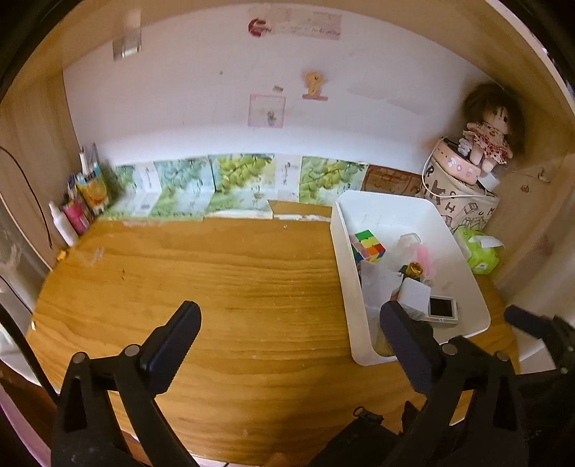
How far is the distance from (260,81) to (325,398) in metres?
0.539

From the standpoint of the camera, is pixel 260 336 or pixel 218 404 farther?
pixel 260 336

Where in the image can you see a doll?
(485, 133)

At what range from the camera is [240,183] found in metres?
0.516

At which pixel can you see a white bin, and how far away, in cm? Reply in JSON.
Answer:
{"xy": [345, 259], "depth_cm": 34.0}

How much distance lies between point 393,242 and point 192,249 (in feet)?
1.383

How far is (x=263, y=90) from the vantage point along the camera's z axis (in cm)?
35.4

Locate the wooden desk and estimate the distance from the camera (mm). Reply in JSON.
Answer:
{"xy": [229, 280], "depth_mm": 365}

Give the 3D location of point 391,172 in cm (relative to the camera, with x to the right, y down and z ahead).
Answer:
(25.3, -16.7, 48.4)

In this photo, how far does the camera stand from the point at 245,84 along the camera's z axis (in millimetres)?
342

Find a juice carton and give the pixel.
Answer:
(91, 190)

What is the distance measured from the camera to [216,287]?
0.352 m

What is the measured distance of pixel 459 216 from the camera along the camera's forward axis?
39.2 cm

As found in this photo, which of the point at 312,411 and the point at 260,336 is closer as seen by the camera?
the point at 312,411

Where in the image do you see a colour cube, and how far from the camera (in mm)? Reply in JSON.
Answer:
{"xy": [369, 245], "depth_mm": 362}

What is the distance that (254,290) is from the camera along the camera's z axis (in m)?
0.356

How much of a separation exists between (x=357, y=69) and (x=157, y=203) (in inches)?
21.48

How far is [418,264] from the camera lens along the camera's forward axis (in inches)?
13.97

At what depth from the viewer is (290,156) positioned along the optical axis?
1.520ft

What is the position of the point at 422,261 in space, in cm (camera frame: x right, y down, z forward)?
(28.3, 4.4, 40.3)

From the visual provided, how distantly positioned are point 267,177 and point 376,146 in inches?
10.42

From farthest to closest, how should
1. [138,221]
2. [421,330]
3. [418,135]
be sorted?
1. [138,221]
2. [418,135]
3. [421,330]
